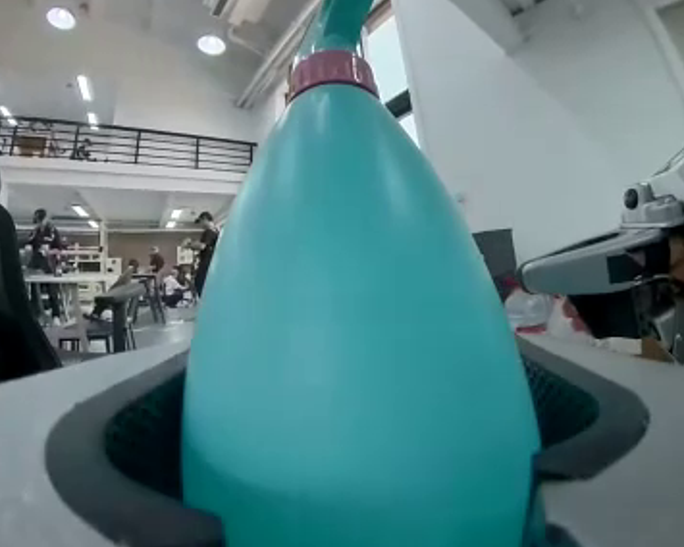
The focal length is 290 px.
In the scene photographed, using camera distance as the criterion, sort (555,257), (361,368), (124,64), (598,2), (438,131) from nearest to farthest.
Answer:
(361,368) < (555,257) < (598,2) < (438,131) < (124,64)

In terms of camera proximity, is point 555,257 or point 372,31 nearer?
point 555,257

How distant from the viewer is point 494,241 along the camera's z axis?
1.785m

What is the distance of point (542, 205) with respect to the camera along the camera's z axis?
75.79 inches

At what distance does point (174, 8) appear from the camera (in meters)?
3.489

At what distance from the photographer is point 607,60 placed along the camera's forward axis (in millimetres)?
1217

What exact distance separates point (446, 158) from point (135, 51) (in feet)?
20.412

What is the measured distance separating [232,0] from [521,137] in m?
4.812

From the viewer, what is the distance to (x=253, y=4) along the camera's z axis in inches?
133.09

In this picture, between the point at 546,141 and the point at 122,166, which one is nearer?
the point at 546,141

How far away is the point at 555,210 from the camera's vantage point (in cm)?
185.2

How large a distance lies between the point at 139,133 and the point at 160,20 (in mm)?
2271

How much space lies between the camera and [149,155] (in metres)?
4.607

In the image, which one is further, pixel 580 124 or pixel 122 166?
pixel 122 166

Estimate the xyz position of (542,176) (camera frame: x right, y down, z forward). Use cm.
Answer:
(156.3, -69.0, 187.0)

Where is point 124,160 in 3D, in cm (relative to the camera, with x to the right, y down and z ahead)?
(-415.0, -188.5, 451.3)

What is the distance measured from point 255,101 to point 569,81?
6015mm

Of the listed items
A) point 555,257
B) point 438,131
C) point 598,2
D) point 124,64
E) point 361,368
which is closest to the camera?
point 361,368

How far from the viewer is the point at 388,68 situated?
321.8cm

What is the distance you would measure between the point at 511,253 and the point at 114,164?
235.13 inches

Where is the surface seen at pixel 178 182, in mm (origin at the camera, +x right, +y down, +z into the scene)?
(-3176, -1618, 5013)

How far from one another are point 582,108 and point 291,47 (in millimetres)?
4638

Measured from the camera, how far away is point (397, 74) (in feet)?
10.209
